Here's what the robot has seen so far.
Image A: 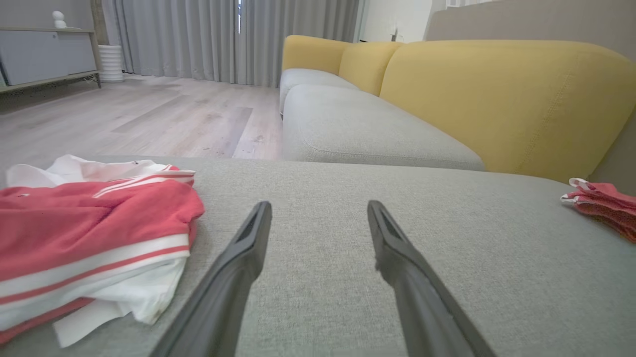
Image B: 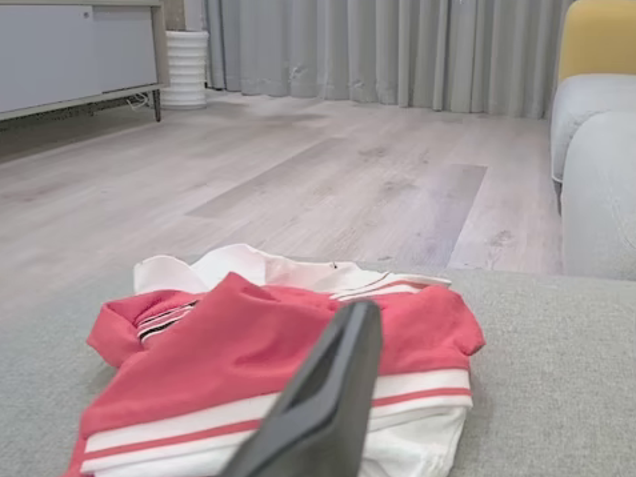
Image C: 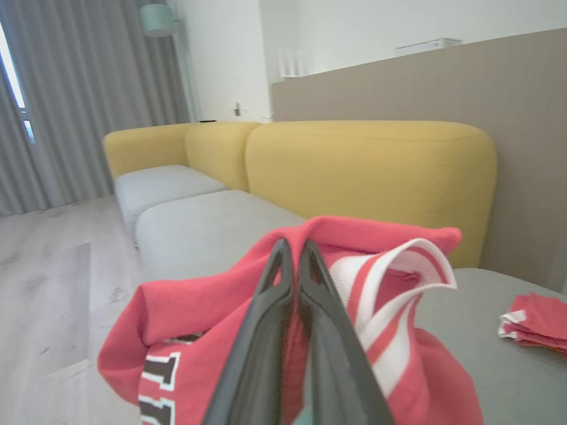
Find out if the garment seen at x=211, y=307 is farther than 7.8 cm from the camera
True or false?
True.
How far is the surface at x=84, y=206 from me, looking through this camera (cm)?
284
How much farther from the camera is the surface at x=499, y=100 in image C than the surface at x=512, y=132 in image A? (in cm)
11
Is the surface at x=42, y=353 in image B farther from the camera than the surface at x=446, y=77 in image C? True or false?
False.
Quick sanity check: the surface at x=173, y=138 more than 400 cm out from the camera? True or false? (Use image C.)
False.
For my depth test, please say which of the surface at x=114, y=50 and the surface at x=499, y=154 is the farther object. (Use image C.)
surface at x=114, y=50
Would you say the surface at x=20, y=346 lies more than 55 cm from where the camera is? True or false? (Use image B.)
False.
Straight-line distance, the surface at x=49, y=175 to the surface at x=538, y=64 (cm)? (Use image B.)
254
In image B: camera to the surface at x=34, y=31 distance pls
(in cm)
242
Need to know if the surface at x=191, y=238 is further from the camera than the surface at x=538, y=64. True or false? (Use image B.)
False.
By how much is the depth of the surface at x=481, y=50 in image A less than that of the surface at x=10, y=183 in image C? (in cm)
192
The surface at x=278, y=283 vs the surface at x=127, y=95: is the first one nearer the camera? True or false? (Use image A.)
True.
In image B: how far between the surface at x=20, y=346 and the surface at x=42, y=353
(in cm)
2
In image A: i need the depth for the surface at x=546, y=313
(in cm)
19
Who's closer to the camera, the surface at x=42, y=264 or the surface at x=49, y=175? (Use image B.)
surface at x=42, y=264
